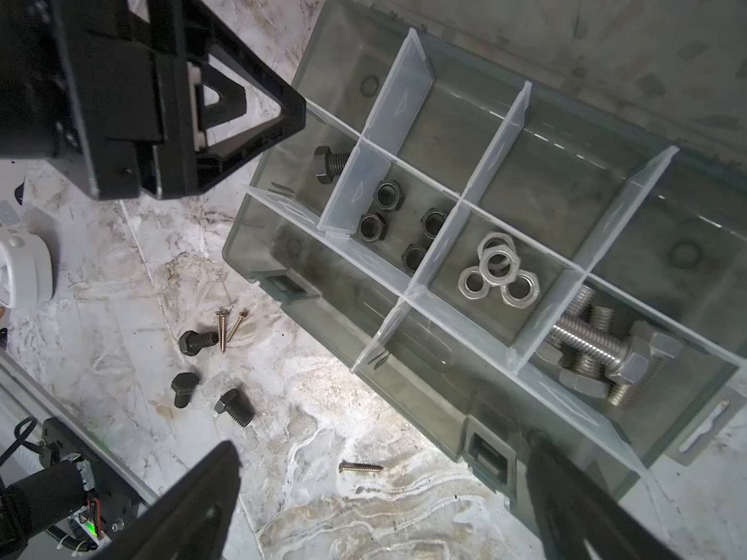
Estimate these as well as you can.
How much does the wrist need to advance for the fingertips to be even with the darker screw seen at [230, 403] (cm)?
The darker screw seen at [230, 403] is 16.1 cm ahead.

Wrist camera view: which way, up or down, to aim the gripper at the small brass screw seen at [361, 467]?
Go down to aim at the small brass screw seen at [361, 467].

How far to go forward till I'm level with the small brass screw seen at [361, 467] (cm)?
That'd be 11.0 cm.

